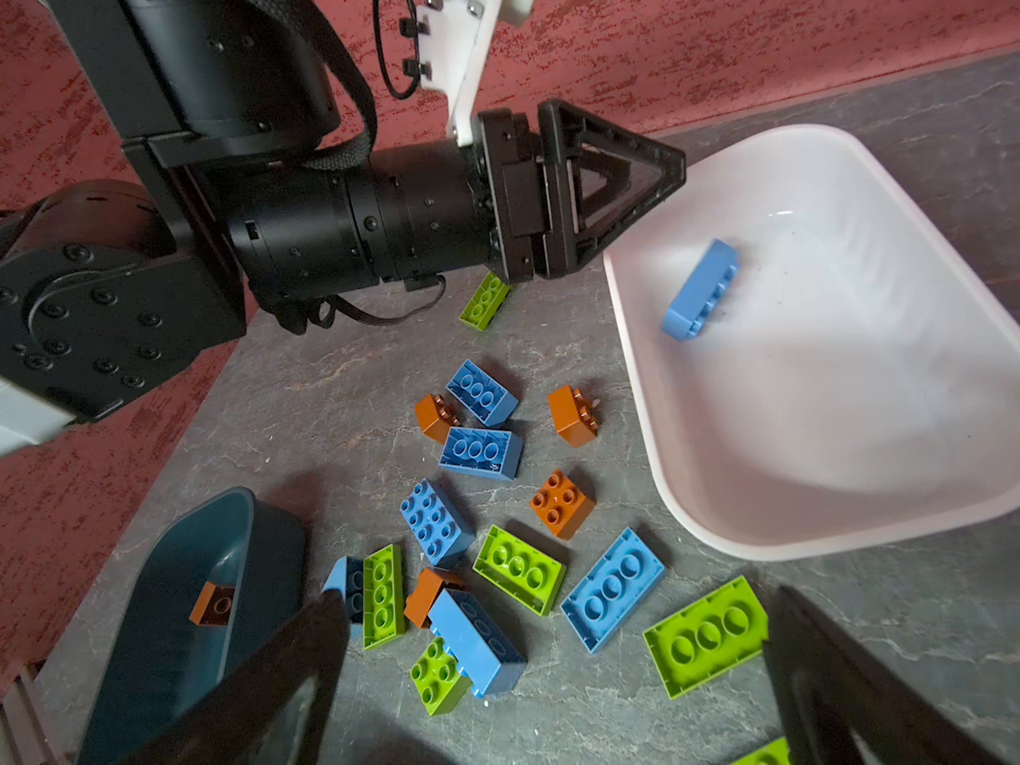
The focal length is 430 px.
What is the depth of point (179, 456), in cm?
61.7
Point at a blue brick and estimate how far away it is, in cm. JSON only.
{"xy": [627, 572], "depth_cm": 26.4}
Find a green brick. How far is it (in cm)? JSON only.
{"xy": [707, 639], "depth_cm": 22.9}
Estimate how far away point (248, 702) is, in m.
0.066
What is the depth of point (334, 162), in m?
0.179
